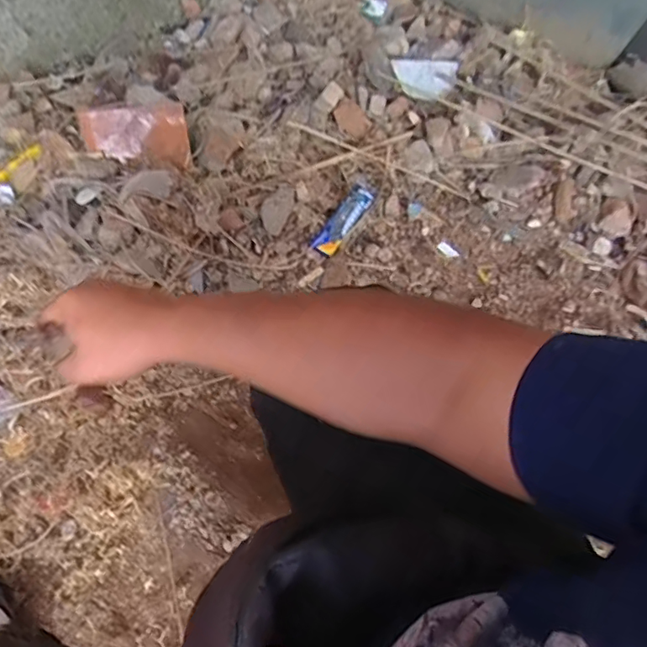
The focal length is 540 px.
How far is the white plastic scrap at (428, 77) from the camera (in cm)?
129.9
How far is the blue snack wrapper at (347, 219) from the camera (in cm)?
105.6
